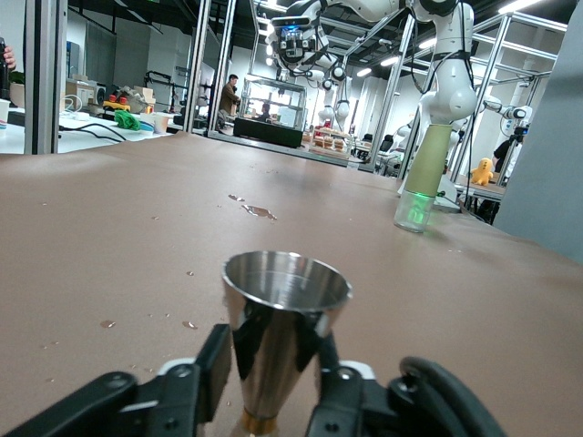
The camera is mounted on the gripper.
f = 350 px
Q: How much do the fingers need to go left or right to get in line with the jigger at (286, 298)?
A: 7 mm to the right.
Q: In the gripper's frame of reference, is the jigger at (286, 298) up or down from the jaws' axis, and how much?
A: 26 mm up.
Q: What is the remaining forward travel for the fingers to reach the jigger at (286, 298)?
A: Approx. 5 mm.
